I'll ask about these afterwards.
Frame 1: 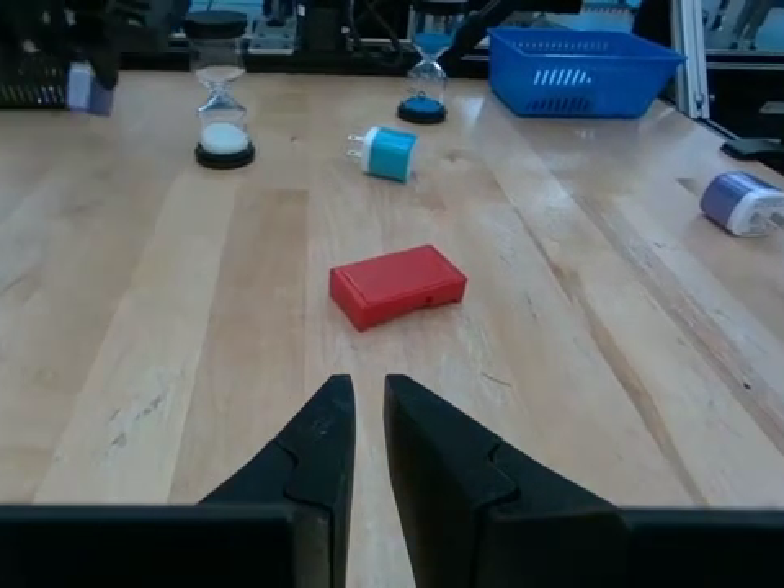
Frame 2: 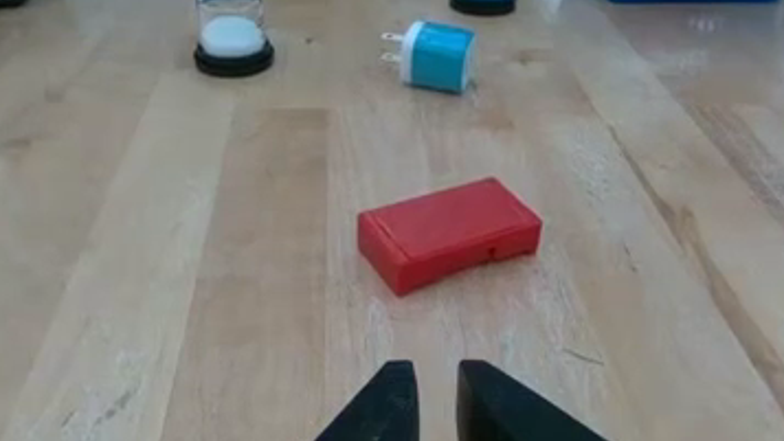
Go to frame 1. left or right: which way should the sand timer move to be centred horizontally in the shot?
right
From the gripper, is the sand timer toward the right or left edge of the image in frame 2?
left
